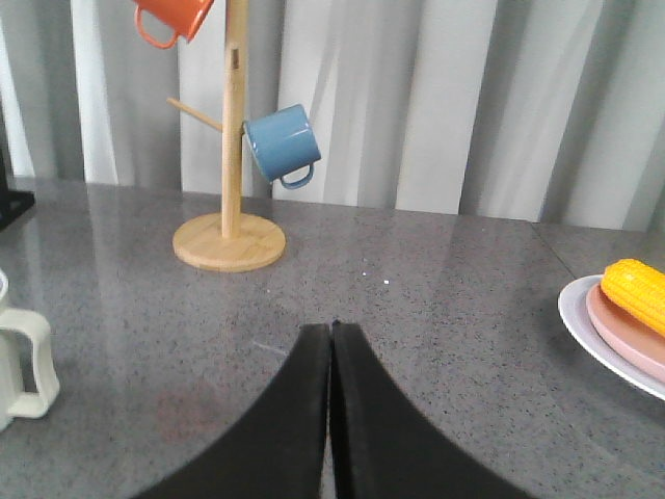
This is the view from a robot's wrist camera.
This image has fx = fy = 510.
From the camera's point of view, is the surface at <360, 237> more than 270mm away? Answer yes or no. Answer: yes
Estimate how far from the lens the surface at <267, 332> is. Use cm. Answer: Maybe 47.7cm.
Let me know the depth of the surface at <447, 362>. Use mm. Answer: It's 463mm away.
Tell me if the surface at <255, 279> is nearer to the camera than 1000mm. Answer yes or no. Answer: yes
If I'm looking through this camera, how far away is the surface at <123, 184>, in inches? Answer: Around 29.5in.
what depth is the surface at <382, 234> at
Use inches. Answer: 27.0in, roughly.
